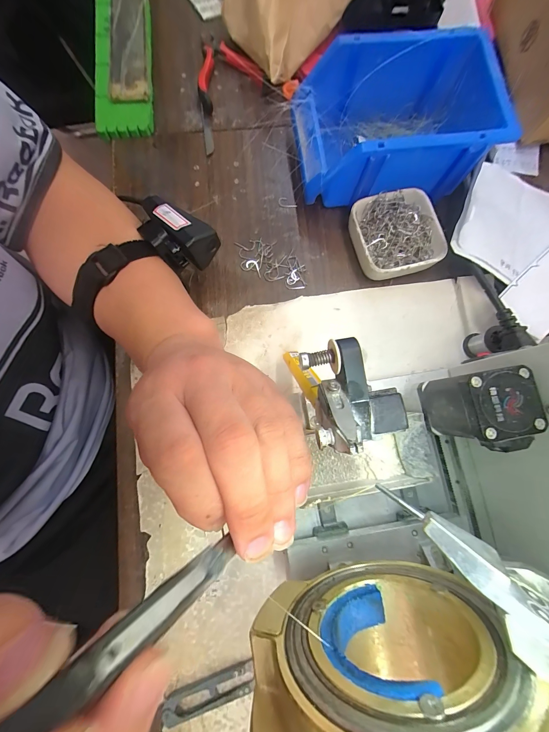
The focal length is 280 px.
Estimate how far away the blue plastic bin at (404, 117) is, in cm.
28.6
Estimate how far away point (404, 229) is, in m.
0.275
